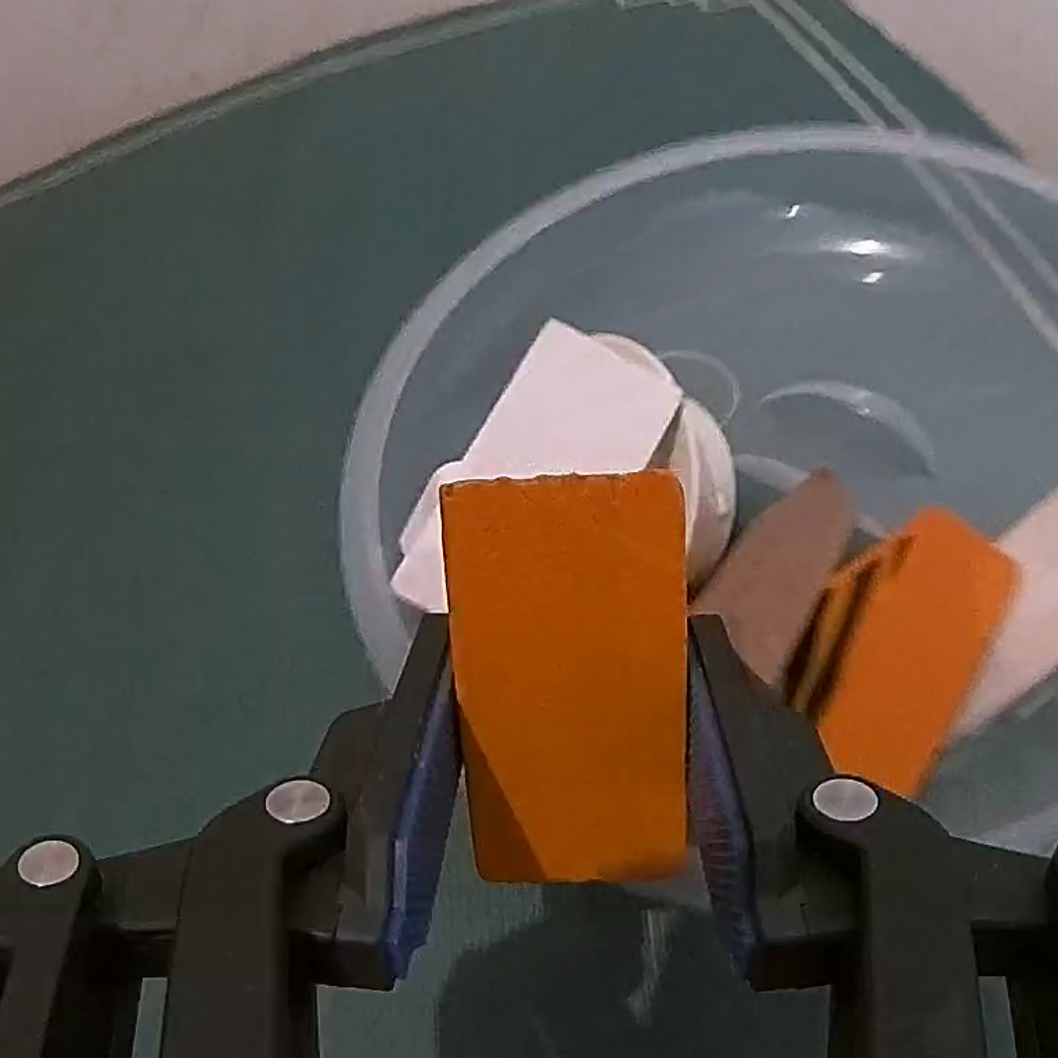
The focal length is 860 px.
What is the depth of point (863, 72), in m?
0.348
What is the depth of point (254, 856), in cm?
6.6
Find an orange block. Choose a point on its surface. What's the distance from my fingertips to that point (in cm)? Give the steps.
Where the fingertips would meet: pixel (586, 650), depth ≈ 12.9 cm
Orange block: pixel (562, 576), depth ≈ 10.2 cm
Ahead = object depth - fingertip depth = 10.2 - 12.9 = -2.7 cm
Right of the fingertips ≈ -0.3 cm
Down from the fingertips ≈ -1.7 cm
Total distance = √(ahead² + right² + down²) = √((-2.7)² + (-0.3)² + (-1.7)²) = 3.2 cm
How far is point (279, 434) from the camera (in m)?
0.265
